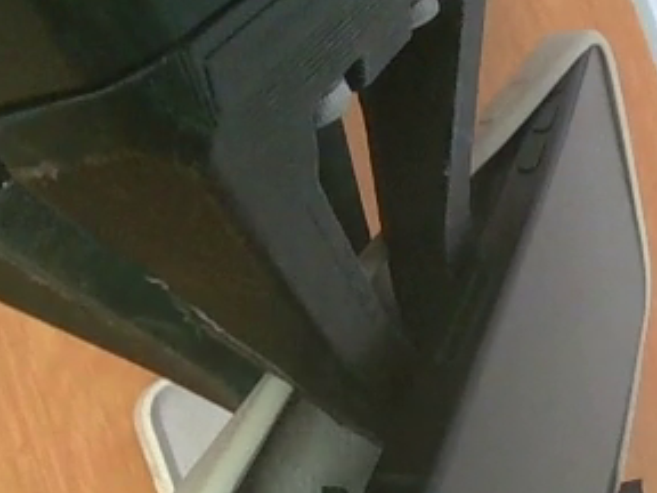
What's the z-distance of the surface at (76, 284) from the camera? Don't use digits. four inches
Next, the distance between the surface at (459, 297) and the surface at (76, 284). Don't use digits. two inches
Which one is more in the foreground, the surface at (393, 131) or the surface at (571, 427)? the surface at (393, 131)
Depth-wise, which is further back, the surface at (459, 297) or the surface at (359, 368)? the surface at (459, 297)
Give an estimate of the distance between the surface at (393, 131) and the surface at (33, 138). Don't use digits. two inches
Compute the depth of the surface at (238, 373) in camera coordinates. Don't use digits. four inches
